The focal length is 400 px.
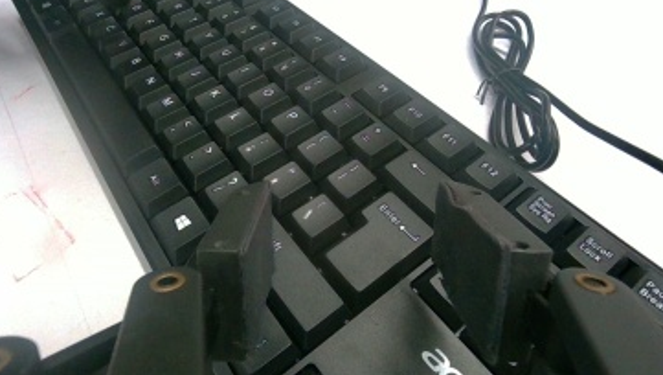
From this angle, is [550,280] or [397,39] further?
[397,39]

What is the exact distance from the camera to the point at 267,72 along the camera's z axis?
7.35 inches

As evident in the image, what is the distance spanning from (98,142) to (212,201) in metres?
0.066

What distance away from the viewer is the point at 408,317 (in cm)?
11.9

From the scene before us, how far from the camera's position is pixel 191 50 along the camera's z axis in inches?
7.89

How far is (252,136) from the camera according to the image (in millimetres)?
161

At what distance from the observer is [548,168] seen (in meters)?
0.163

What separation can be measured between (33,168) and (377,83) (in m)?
0.159

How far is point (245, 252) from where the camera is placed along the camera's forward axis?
72 millimetres

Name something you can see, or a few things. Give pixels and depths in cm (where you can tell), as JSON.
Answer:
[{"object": "coiled cable", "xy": [520, 90]}, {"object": "keyboard", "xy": [234, 109], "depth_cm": 17.1}, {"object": "enter key", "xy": [390, 238], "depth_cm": 13.0}]

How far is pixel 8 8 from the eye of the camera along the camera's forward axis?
0.257 metres

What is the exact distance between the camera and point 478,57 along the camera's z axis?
0.222 m

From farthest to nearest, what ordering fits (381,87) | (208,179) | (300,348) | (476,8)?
(476,8), (381,87), (208,179), (300,348)

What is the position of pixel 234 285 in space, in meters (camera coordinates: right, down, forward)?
(-0.018, 0.018, 0.071)

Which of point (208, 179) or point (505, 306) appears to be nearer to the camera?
point (505, 306)

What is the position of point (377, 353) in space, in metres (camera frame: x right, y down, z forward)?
(0.013, 0.047, 0.113)

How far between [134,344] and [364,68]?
158 millimetres

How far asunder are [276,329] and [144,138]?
97 millimetres
